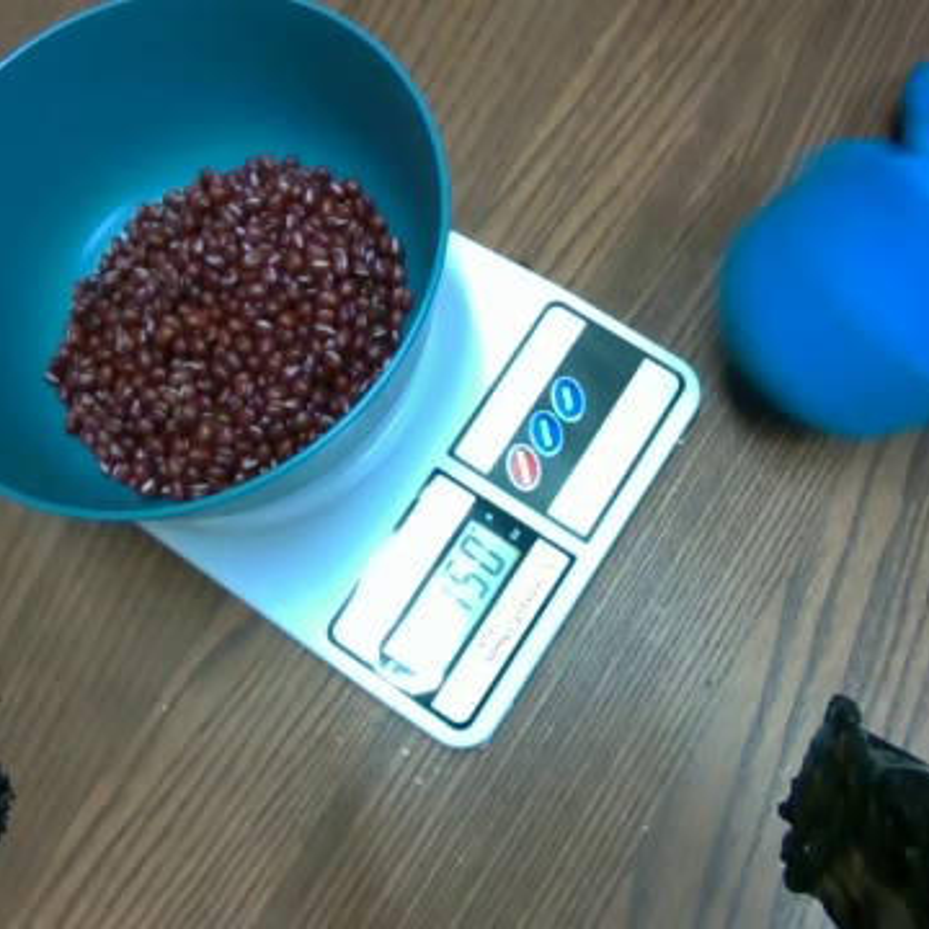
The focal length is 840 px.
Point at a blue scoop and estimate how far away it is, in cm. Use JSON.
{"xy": [870, 339], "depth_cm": 23.7}
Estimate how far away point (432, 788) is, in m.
0.28
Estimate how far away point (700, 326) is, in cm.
30.7
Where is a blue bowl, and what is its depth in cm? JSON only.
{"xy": [166, 89], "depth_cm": 28.2}
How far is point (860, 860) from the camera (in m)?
0.09
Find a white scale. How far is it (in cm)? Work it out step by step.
Location: (419, 563)
Opposite edges: (307, 648), (558, 289)
Size in pixels = sqrt((558 - 307)^2 + (648 - 289)^2) = 438 px
Actual size: about 15.1 cm
Depth = focal length * actual size / size in pixels = 840 * 15.1 / 438 = 29.0 cm
